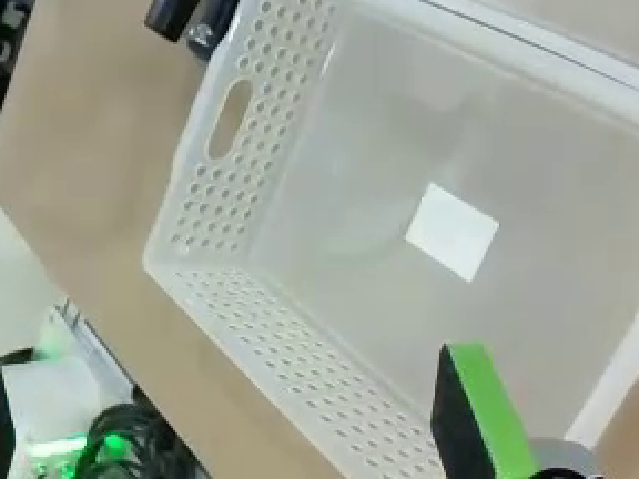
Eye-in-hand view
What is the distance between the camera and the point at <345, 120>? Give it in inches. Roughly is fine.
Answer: 19 inches.
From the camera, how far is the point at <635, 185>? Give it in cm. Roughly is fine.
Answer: 36 centimeters.
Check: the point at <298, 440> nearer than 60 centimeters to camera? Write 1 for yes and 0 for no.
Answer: 1
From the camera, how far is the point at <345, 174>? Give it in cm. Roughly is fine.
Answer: 48 centimeters.
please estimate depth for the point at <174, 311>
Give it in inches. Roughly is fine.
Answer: 23 inches.
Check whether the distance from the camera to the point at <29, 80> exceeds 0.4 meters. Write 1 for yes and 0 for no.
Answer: 1
